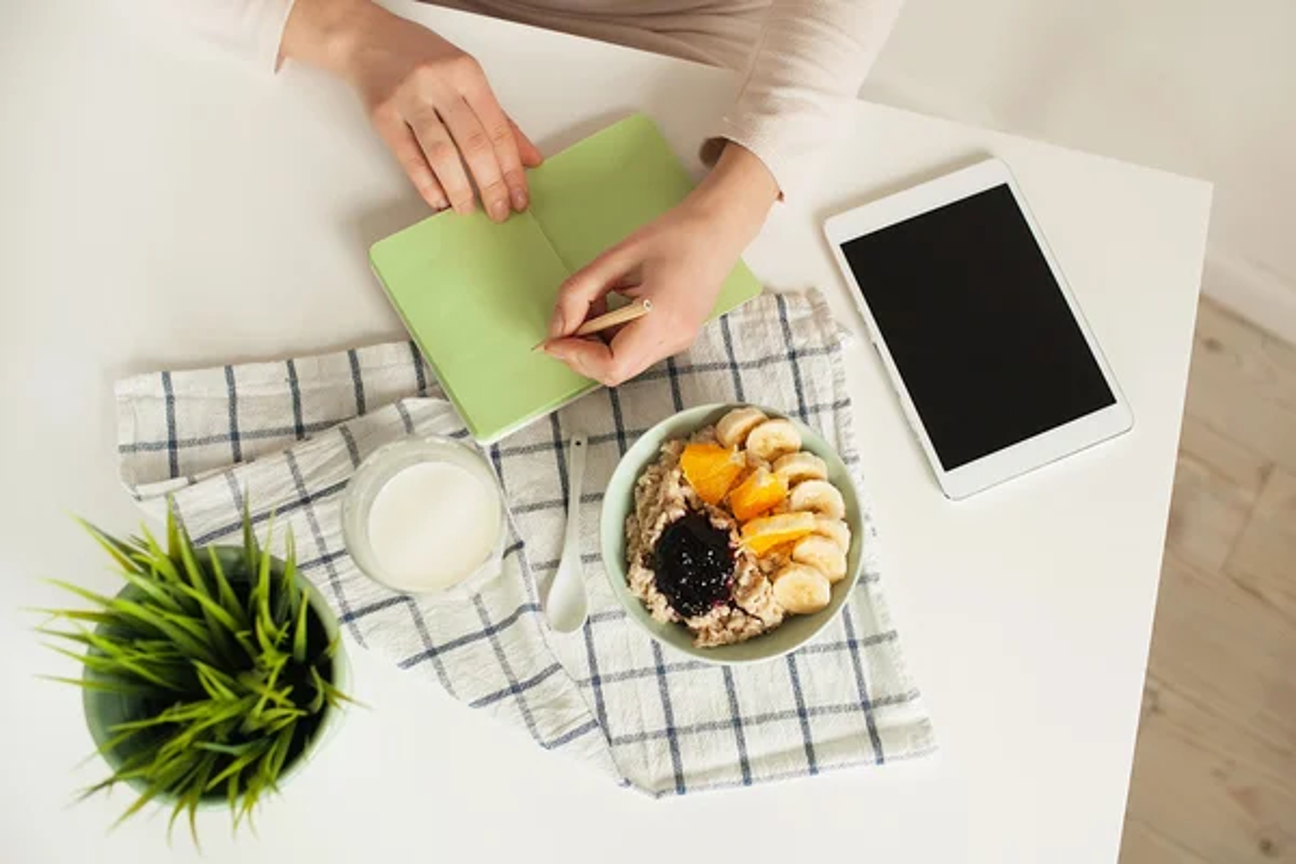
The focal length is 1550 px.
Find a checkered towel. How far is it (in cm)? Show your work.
Position in the image: (500, 618)
Edge pixels: (117, 392), (921, 703)
Apparent size = sqrt((921 - 117)**2 + (703 - 392)**2) = 862 px
True size ~ 54.1 cm
Depth = focal length * true size / apparent size = 1550 * 54.1 / 862 = 97.3 cm
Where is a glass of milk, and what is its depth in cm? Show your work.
Position in the image: (424, 517)
Edge pixels: (342, 502), (506, 532)
Apparent size = sqrt((506 - 342)**2 + (532 - 502)**2) = 167 px
True size ~ 10.3 cm
Depth = focal length * true size / apparent size = 1550 * 10.3 / 167 = 95.6 cm
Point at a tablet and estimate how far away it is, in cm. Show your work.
Position in the image: (977, 329)
Edge pixels: (903, 195), (1050, 459)
Apparent size = sqrt((1050 - 903)**2 + (459 - 195)**2) = 302 px
True size ~ 20.0 cm
Depth = focal length * true size / apparent size = 1550 * 20.0 / 302 = 102.6 cm
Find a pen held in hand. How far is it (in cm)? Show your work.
Position in the image: (612, 318)
Edge pixels: (534, 348), (651, 303)
Apparent size = sqrt((651 - 534)**2 + (348 - 303)**2) = 125 px
True size ~ 7.6 cm
Depth = focal length * true size / apparent size = 1550 * 7.6 / 125 = 94.2 cm
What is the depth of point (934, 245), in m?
1.04
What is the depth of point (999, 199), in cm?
104.3
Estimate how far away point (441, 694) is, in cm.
96.7
